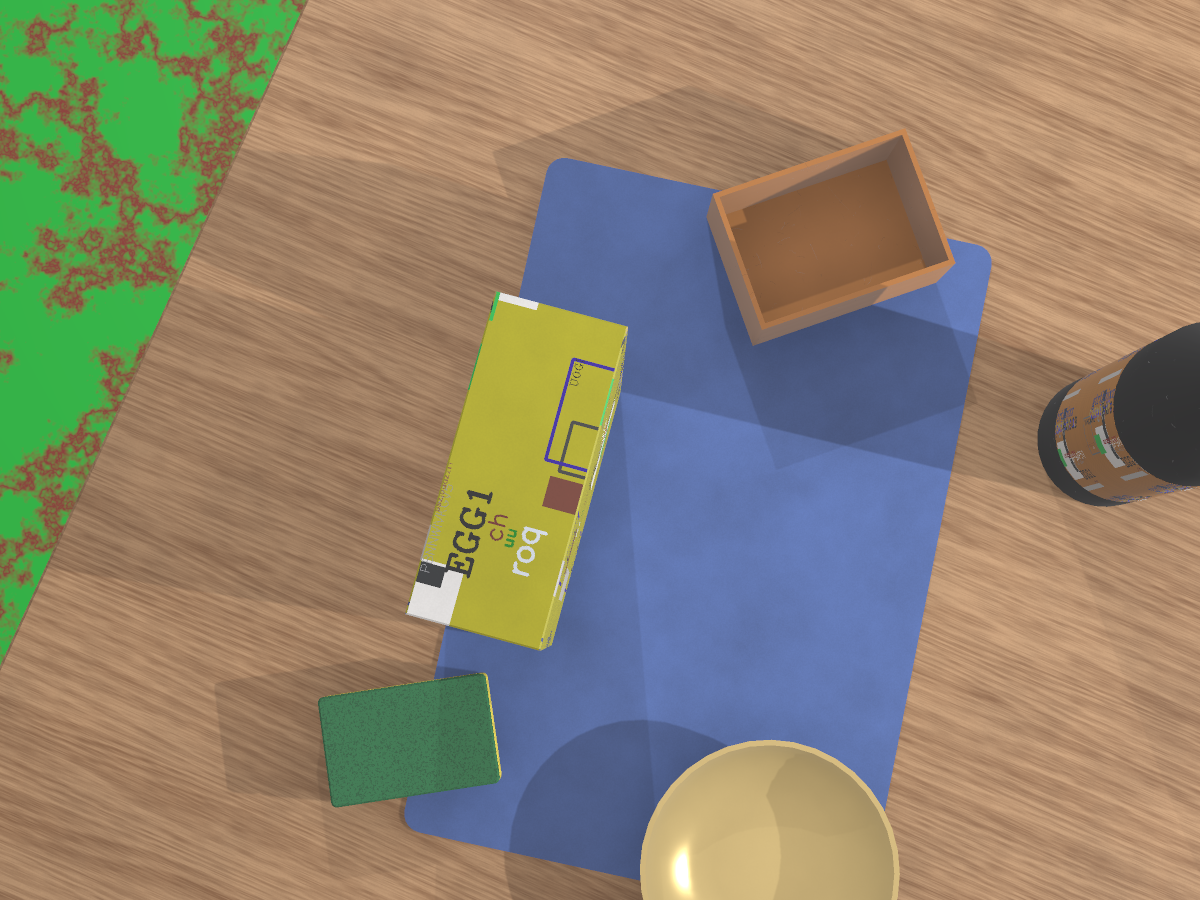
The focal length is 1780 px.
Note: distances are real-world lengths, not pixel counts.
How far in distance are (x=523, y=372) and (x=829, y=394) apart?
0.925 ft

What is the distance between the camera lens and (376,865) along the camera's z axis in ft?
3.27

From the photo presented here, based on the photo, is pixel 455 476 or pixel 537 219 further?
pixel 537 219

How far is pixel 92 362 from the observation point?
1.71 m

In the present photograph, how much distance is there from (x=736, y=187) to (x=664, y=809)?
0.34m

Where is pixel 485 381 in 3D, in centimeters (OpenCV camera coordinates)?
(-5.1, -3.1, 79.6)

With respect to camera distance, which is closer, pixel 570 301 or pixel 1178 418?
pixel 1178 418

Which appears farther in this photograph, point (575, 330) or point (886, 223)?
point (886, 223)

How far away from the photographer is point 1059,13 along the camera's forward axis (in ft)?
3.44

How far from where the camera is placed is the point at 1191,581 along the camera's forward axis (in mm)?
1016

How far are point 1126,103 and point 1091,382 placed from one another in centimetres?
20.5

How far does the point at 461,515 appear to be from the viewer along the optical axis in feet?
2.59

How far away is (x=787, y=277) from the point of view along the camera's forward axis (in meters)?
1.03

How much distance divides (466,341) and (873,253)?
24.1 centimetres

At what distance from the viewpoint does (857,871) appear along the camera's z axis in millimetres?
986

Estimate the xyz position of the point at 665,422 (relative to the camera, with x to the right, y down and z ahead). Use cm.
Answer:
(3.8, -1.6, 102.2)

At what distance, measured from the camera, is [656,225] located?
1033 millimetres
